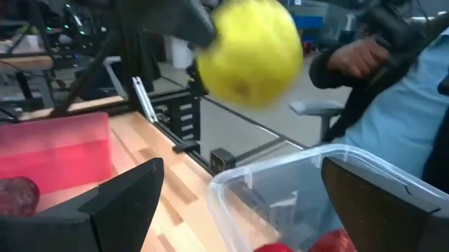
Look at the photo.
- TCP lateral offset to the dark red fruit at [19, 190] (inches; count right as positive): -11.6
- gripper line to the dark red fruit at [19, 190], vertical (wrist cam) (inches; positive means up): -5.2
